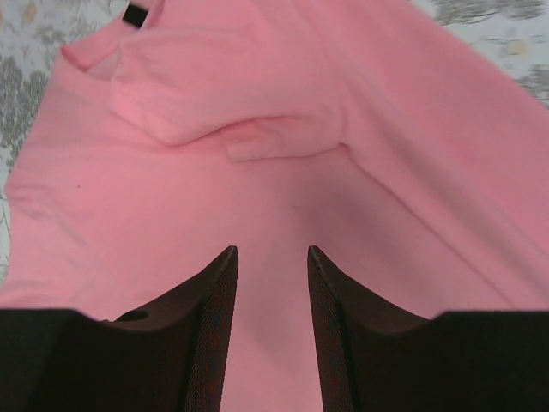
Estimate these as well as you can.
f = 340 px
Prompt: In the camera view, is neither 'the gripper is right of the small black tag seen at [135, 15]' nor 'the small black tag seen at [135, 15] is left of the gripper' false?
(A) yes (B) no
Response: A

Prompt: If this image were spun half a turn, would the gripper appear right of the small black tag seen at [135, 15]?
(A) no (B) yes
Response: A

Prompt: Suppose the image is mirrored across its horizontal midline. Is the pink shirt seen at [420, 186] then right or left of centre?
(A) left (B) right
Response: B

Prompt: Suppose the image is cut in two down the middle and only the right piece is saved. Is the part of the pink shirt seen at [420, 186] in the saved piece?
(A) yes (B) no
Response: A

